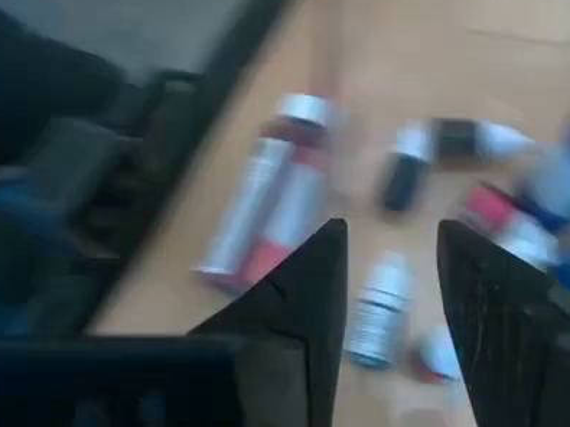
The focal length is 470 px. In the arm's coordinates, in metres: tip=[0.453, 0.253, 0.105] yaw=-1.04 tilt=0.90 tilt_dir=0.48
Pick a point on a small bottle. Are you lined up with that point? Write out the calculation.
Small bottle: pixel (381, 313)
Going straight down, the gripper lands at: (360, 336)
Offset right in the image ~ 0.010 m
Offset up in the image ~ 0.011 m
Image right, in the arm's axes = (cos(yaw), sin(yaw)) = (cos(-1.04), sin(-1.04)) = (0.506, -0.862)
Image up, in the arm's axes = (-sin(yaw), cos(yaw)) = (0.862, 0.506)
Move = offset right * image right + offset up * image up = 0.010 * (0.506, -0.862) + 0.011 * (0.862, 0.506) = (0.015, -0.003) m
New position = tip + move = (0.453, 0.253) + (0.015, -0.003) = (0.468, 0.250) m
Distance to move = sqrt(0.015**2 + (-0.003)**2) = 0.015 m
Lined up (within 0.02 m)? 0.015 < 0.02, so yes
